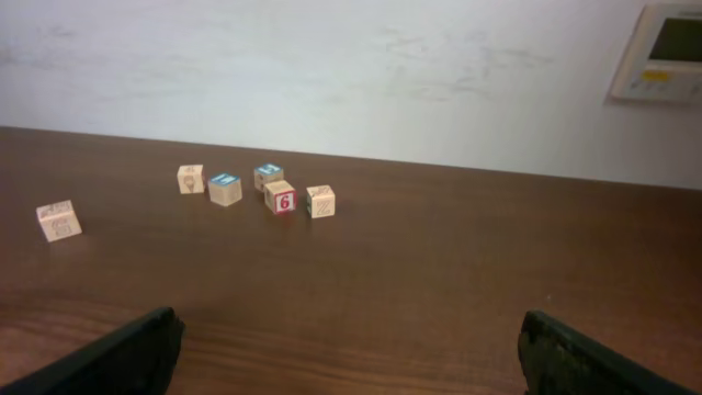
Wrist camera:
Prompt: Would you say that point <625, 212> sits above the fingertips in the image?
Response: Yes.

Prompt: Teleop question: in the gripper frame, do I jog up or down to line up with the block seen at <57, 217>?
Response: Down.

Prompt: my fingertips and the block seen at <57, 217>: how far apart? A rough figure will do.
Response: 42 cm.

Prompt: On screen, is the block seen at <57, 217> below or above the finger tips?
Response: Above.

